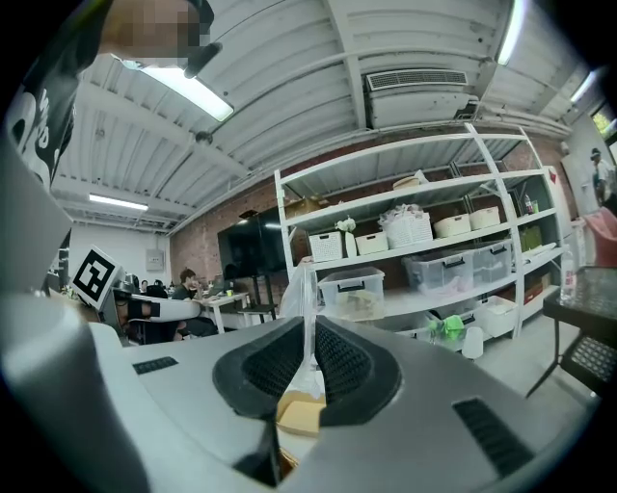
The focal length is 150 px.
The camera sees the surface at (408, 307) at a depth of 0.905 m.
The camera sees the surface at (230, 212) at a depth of 2.460 m.
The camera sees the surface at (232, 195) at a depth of 2.466 m.
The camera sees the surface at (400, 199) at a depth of 1.050 m.
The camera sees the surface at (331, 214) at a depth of 1.165 m.
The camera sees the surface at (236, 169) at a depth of 2.071 m.
